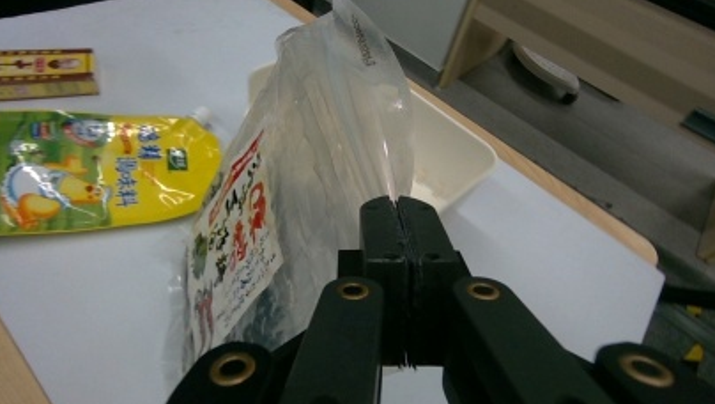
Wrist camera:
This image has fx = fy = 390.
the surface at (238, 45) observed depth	55.6 cm
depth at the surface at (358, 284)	7.4 cm
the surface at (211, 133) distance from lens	42.4 cm
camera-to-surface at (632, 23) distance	112.1 cm
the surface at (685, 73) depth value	109.8 cm
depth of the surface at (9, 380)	26.6 cm
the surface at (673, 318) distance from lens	113.1 cm
